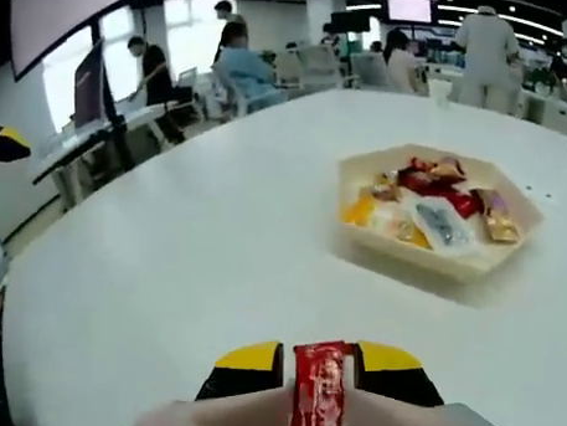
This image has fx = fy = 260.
(1) Camera distance of the point at column 307, row 87, in mm?
Solution: 2353
(2) I need the actual distance from the point at column 479, row 376 to the point at column 318, row 67, not the on-screen one. Answer in mm.
Solution: 2583
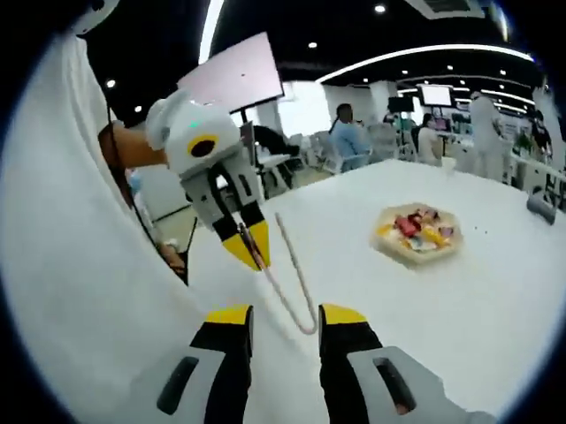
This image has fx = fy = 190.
(3) Camera distance of the point at column 274, row 201, in mm?
Solution: 725
(4) I need the actual distance from the point at column 202, row 218 to the point at column 363, row 145, not the on-screen one. Answer in mm.
Solution: 2032
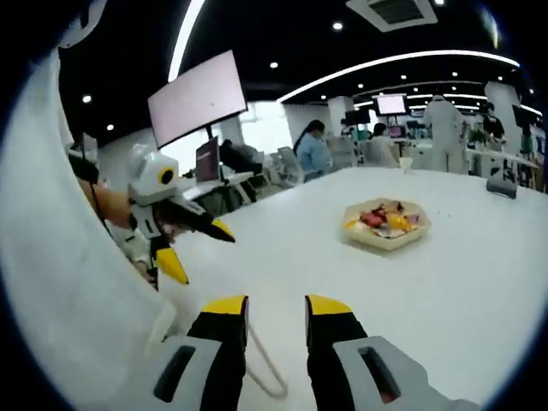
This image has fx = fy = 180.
(5) Camera distance of the point at column 340, row 161, in mm?
Solution: 2506
(6) I need the actual distance from the point at column 378, row 307 to the point at column 143, row 129, not the on-screen one. Answer in mm.
Solution: 5024
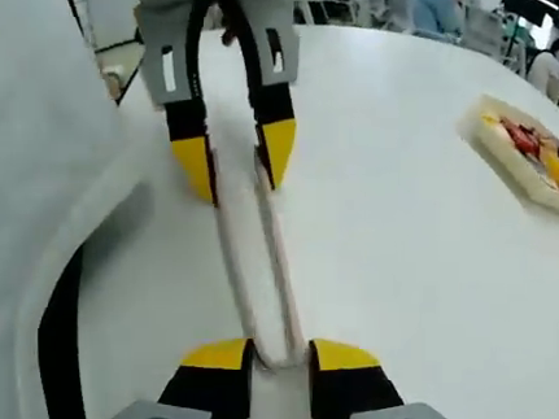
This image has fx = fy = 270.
(7) Camera distance of the point at column 442, row 112, in mm?
Solution: 288
(8) I need the actual distance from the point at column 179, row 55 to the point at column 477, row 304, not the on-screen one. Answer in mm.
Solution: 227
